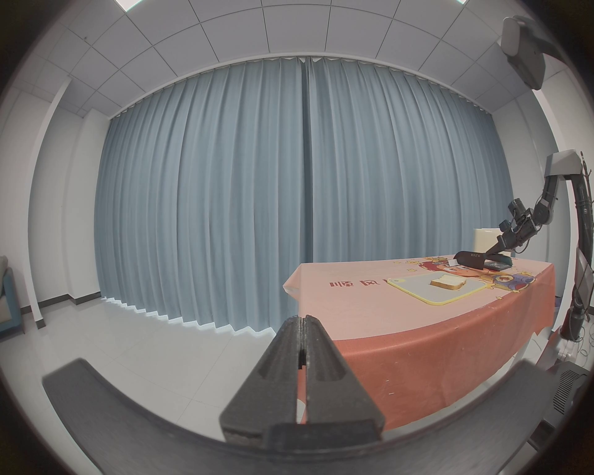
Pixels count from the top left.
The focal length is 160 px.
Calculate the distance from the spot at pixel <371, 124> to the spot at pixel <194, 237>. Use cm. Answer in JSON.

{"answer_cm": 189.8}

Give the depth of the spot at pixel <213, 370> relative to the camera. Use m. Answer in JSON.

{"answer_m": 0.818}

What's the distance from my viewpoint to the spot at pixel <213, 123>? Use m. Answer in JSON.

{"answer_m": 1.224}

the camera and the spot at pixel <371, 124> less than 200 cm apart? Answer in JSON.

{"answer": true}

